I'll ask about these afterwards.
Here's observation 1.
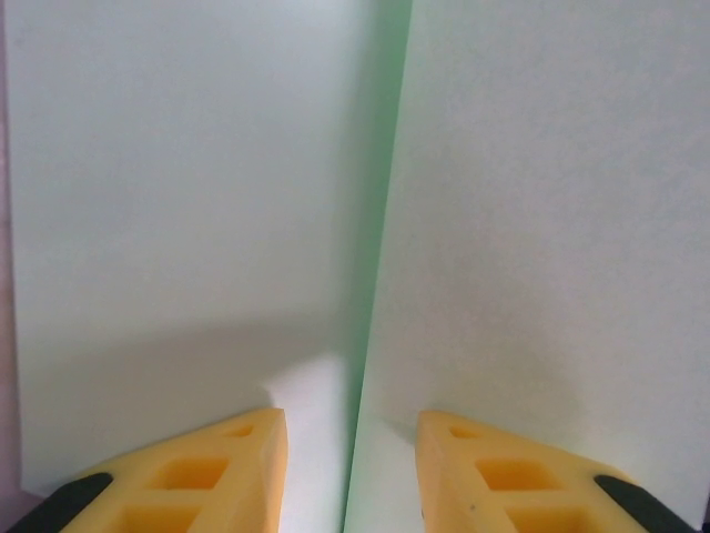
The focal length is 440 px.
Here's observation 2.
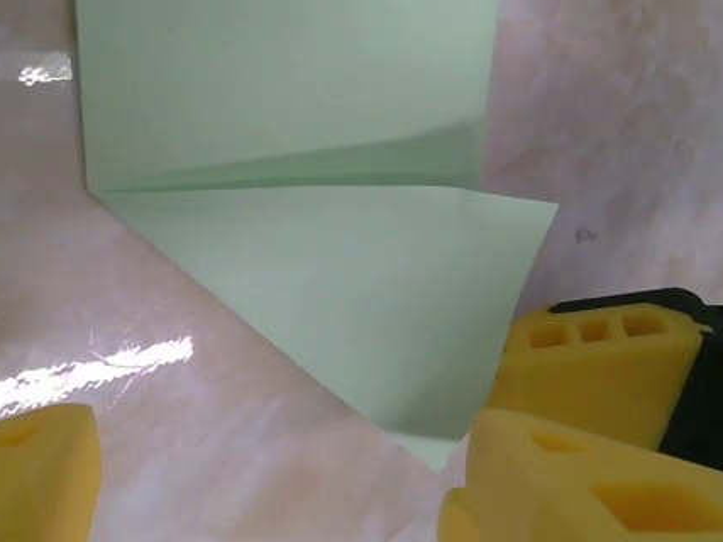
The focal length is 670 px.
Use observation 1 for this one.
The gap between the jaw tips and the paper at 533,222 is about 56 mm.
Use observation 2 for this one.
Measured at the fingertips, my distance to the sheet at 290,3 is 76 mm.
